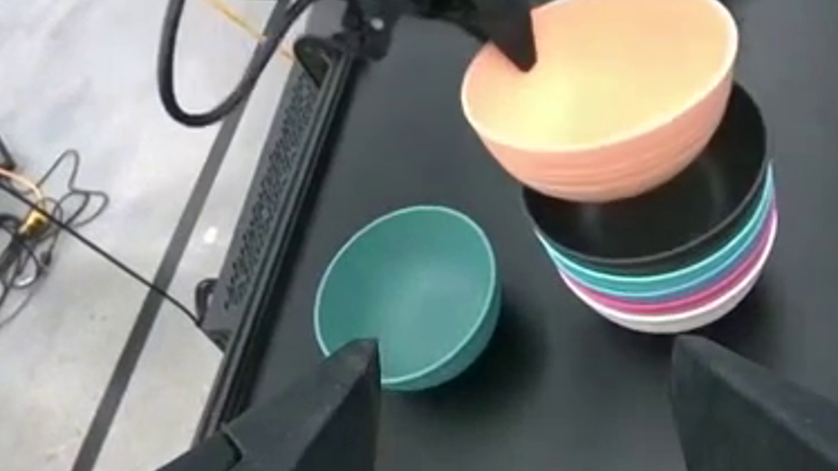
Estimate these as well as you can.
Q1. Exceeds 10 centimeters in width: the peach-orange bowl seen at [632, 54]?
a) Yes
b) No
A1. a

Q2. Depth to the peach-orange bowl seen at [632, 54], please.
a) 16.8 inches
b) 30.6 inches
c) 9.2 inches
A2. a

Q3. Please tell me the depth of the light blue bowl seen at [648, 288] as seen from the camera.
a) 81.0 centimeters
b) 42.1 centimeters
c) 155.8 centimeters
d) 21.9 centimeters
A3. b

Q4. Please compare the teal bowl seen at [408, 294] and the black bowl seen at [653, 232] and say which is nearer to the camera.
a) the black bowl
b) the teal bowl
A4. a

